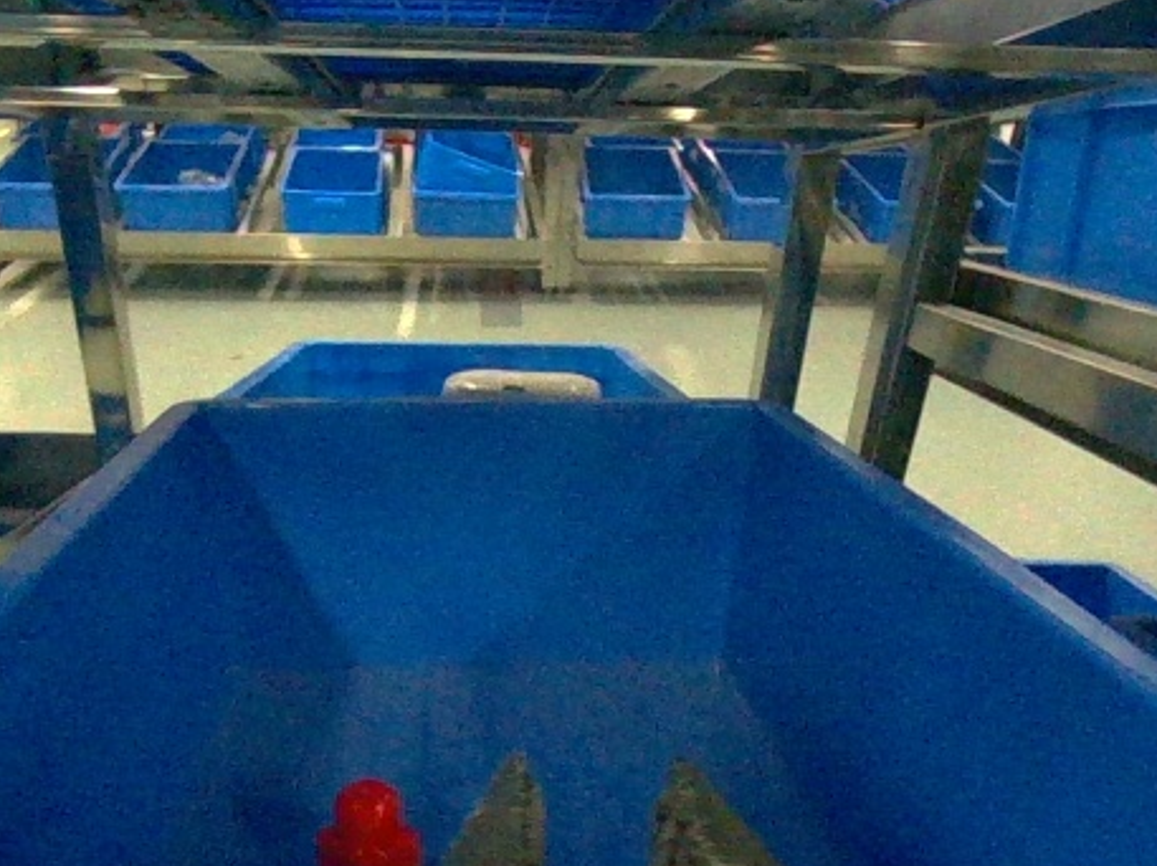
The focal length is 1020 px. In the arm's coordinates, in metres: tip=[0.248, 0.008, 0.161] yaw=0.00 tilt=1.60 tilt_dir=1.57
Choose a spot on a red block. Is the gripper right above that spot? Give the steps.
Red block: at (370, 854)
Spot straight below the gripper: below the picture
Error right in the picture ~ -0.057 m
Error up in the picture ~ 0.213 m
Picture right, in the arm's axes = (cos(yaw), sin(yaw)) = (cos(0.00), sin(0.00)) = (1.000, 0.000)
Picture up, in the arm's axes = (-sin(yaw), cos(yaw)) = (0.000, 1.000)
Move = error right * picture right + error up * picture up = -0.057 * (1.000, 0.000) + 0.213 * (0.000, 1.000) = (-0.057, 0.213) m
Goal = tip + move = (0.248, 0.008) + (-0.057, 0.213) = (0.191, 0.221) m
Distance to move = sqrt((-0.057)**2 + 0.213**2) = 0.220 m
Lined up (within 0.02 m)? 0.220 >= 0.02, so no
